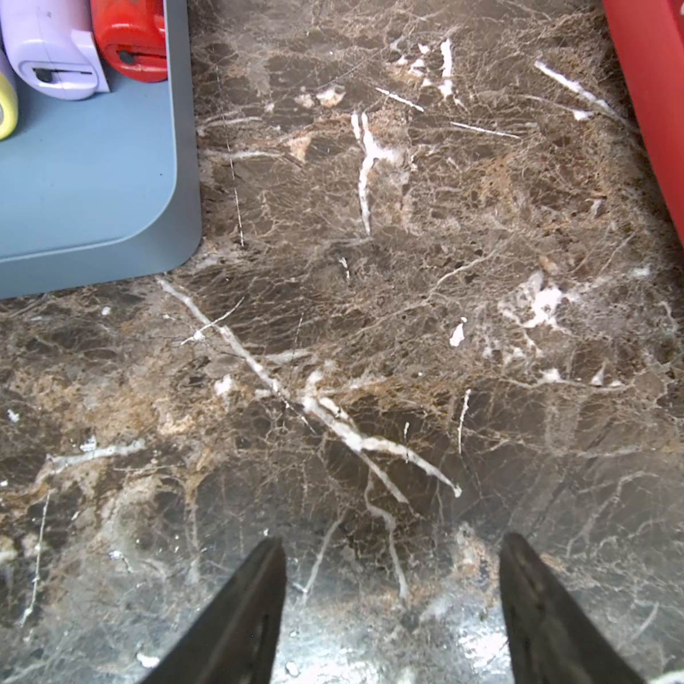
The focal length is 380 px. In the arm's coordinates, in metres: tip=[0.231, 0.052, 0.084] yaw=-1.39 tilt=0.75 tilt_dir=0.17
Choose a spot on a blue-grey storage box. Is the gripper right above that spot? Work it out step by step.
Blue-grey storage box: pixel (68, 205)
Going straight down, the gripper lands at: (390, 515)
Offset right in the image: about -0.167 m
Offset up in the image: about 0.136 m
Image right, in the arm's axes = (cos(yaw), sin(yaw)) = (cos(-1.39), sin(-1.39)) = (0.180, -0.984)
Image up, in the arm's axes = (-sin(yaw), cos(yaw)) = (0.984, 0.180)
Move = offset right * image right + offset up * image up = -0.167 * (0.180, -0.984) + 0.136 * (0.984, 0.180) = (0.104, 0.189) m
Target = tip + move = (0.231, 0.052) + (0.104, 0.189) = (0.335, 0.241) m
Distance to move = sqrt(0.104^2 + 0.189^2) = 0.216 m
Lined up (within 0.02 m)? 0.216 >= 0.02, so no
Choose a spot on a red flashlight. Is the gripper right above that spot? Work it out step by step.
Red flashlight: pixel (128, 34)
Going straight down, the gripper lands at: (390, 515)
Offset right in the image: about -0.132 m
Offset up in the image: about 0.207 m
Image right, in the arm's axes = (cos(yaw), sin(yaw)) = (cos(-1.39), sin(-1.39)) = (0.180, -0.984)
Image up, in the arm's axes = (-sin(yaw), cos(yaw)) = (0.984, 0.180)
Move = offset right * image right + offset up * image up = -0.132 * (0.180, -0.984) + 0.207 * (0.984, 0.180) = (0.180, 0.167) m
Target = tip + move = (0.231, 0.052) + (0.180, 0.167) = (0.411, 0.219) m
Distance to move = sqrt(0.180^2 + 0.167^2) = 0.246 m
Lined up (within 0.02 m)? 0.246 >= 0.02, so no
